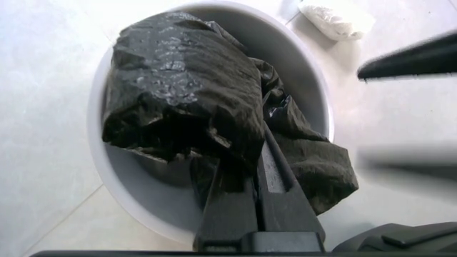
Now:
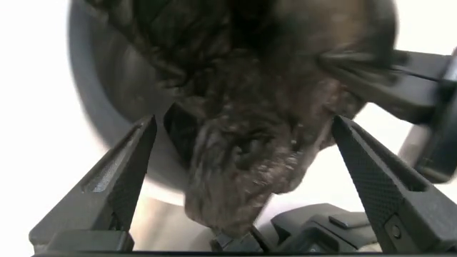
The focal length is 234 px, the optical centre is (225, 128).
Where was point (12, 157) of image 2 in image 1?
[85, 235]
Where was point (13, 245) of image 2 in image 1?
out of view
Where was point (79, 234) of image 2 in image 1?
on the gripper
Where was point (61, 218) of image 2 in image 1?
on the gripper
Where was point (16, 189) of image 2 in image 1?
out of view
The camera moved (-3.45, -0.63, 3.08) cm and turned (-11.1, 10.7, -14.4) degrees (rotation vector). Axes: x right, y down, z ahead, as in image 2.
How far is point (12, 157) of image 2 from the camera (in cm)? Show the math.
Match in image 1: (85, 235)
Lens distortion: small
With the camera's turn undone = (85, 235) rotated by (11.1, -10.7, 14.4) degrees = (8, 150)
Parallax in y = 150 - 157 = -7 px, too small to triangulate
Depth by eye ≈ 32.4 cm
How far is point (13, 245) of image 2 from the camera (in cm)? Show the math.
Match in image 1: out of view, so can't triangulate
Depth by eye ≈ 34.5 cm
